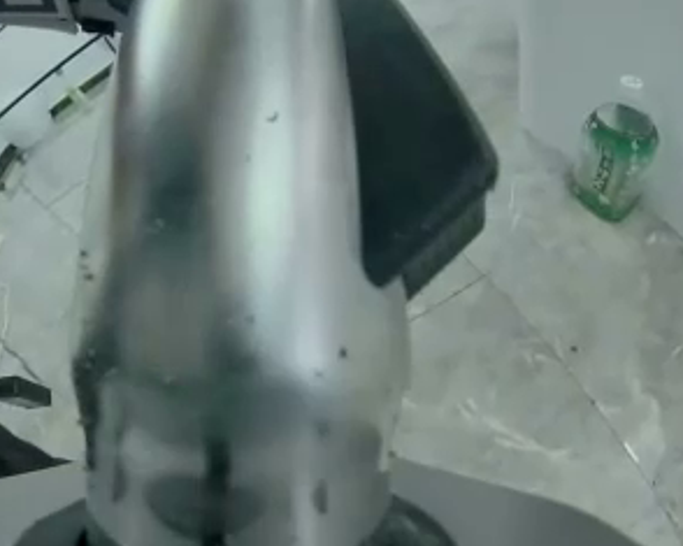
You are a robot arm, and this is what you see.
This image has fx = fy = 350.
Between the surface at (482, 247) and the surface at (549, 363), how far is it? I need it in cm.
Approx. 19.4 centimetres

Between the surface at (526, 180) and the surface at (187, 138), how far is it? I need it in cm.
Approx. 65.5 centimetres

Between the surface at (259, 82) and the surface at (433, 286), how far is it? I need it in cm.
Approx. 49.1 centimetres

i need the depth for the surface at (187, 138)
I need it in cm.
Approx. 5.7 centimetres

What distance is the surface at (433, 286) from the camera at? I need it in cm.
Approx. 52.6 centimetres

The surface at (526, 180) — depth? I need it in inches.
Approx. 23.4 inches

